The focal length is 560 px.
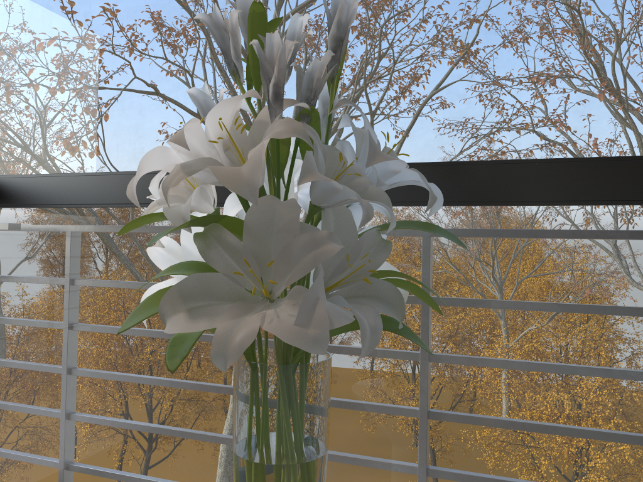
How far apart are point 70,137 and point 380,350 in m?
8.13

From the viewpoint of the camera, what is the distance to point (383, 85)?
3.33 m

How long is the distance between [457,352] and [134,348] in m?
26.6

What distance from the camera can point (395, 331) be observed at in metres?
0.73

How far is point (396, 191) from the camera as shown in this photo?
3.96 ft

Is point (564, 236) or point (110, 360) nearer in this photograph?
point (564, 236)

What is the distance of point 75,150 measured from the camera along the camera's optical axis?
33.0 feet

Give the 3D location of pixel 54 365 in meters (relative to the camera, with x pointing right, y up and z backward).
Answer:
(-2.75, -1.34, -5.73)

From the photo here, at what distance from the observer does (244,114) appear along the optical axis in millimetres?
12665

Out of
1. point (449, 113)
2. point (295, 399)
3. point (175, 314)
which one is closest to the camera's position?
point (175, 314)

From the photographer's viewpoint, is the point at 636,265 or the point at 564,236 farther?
the point at 636,265

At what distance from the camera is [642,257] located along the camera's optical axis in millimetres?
2566

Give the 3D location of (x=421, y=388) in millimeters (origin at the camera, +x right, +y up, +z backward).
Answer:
(844, -1293, -4693)

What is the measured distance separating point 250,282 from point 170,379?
16.6 ft

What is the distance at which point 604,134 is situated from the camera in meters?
2.66

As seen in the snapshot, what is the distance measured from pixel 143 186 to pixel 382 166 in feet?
2.86

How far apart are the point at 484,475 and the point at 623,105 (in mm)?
8765

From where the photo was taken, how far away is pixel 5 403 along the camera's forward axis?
5613 mm

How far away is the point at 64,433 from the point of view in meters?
5.60

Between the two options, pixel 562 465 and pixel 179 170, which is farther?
pixel 562 465

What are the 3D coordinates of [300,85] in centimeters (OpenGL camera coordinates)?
(-3, 21, -76)

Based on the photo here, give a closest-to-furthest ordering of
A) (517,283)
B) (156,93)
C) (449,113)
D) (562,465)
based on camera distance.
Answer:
(449,113)
(156,93)
(562,465)
(517,283)

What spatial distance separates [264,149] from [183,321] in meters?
0.22
